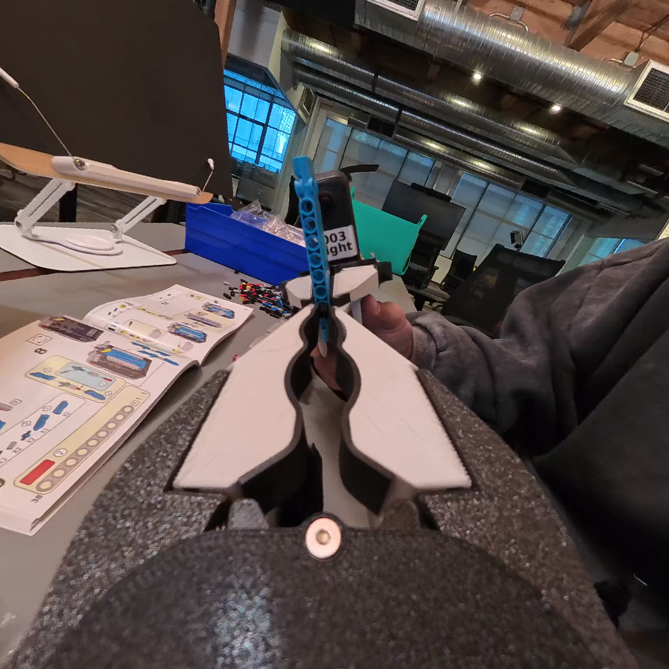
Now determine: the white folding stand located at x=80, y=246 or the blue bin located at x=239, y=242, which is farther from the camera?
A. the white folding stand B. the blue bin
B.
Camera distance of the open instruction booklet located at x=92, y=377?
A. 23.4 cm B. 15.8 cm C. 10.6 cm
A.
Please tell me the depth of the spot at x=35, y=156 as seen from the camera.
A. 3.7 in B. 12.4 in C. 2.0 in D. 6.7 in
B.
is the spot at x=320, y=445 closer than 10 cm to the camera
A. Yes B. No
B.
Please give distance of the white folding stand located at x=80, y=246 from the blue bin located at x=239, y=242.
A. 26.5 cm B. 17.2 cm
A.
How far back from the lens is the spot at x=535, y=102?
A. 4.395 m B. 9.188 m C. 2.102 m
A.
